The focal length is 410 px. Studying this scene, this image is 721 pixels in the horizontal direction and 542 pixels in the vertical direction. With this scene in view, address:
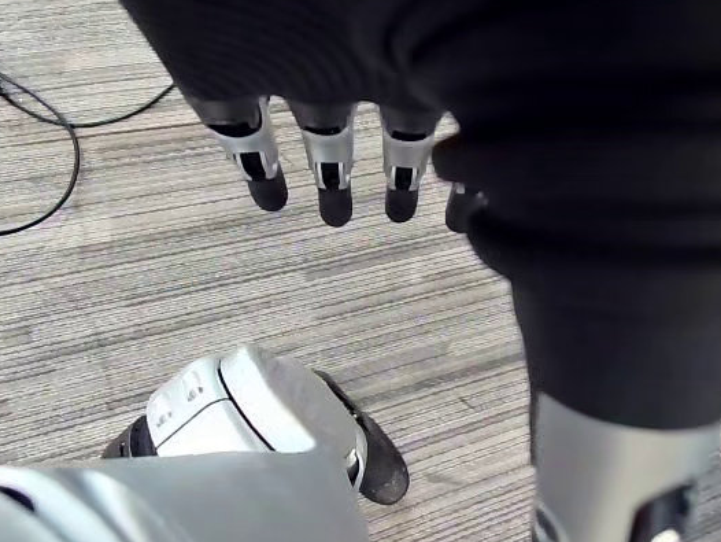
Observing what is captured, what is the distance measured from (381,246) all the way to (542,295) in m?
0.524

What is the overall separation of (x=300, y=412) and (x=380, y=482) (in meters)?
0.317

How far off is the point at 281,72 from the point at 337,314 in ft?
1.570

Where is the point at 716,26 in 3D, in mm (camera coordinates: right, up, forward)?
(31, 21, 35)

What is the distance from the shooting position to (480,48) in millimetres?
44

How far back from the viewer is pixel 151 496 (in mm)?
117

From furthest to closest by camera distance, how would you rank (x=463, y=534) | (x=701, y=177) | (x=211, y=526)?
(x=463, y=534), (x=211, y=526), (x=701, y=177)

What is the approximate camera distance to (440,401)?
52.6cm

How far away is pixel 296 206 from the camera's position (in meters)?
0.575

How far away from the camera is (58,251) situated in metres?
0.525

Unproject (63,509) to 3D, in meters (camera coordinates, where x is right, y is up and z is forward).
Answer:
(-0.073, -0.059, 0.103)

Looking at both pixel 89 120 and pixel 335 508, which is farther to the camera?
pixel 89 120

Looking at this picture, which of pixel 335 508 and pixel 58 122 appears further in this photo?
pixel 58 122

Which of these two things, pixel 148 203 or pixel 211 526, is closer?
pixel 211 526

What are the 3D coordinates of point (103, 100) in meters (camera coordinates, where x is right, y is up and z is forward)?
(-0.343, 0.227, 0.578)

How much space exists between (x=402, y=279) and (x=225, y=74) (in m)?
0.495

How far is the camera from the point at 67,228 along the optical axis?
1.751 feet

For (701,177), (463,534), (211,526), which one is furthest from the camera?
(463,534)

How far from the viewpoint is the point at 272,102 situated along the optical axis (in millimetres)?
609

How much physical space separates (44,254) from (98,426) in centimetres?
21.8

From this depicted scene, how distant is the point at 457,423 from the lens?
52.1cm

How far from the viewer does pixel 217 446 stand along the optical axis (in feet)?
0.606

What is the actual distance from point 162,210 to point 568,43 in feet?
1.927
